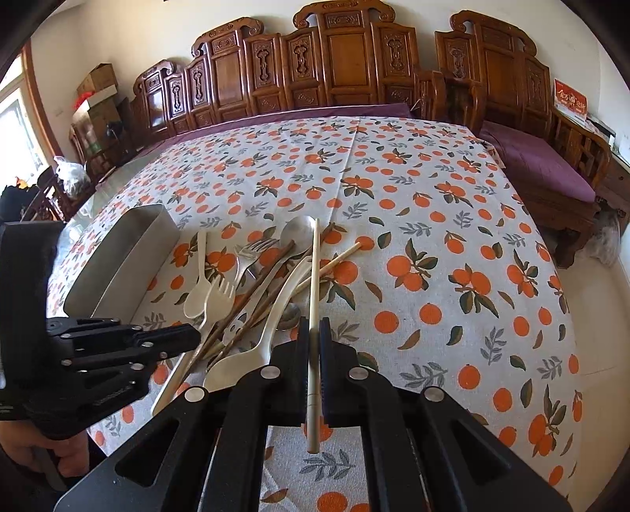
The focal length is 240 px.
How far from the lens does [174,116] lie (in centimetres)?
127.2

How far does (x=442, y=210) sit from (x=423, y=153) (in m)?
0.174

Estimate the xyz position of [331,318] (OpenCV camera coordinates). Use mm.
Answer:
(16, 46, 207)

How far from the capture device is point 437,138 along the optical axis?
0.424 metres

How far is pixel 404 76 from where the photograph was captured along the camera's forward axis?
848 millimetres

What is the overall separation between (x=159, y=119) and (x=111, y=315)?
1.859 m

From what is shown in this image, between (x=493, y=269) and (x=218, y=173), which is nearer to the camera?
(x=493, y=269)

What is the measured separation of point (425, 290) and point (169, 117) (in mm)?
1924

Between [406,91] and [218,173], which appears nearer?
[218,173]

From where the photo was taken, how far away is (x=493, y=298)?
0.187 m

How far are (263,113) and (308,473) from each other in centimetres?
148.7

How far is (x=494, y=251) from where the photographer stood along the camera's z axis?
0.725 ft

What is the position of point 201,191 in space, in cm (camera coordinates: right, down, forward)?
(-20.8, -13.7, 40.0)

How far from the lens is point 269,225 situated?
29.9cm

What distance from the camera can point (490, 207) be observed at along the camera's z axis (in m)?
0.266

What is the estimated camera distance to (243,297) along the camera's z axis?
0.752ft

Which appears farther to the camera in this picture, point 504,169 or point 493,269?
point 504,169
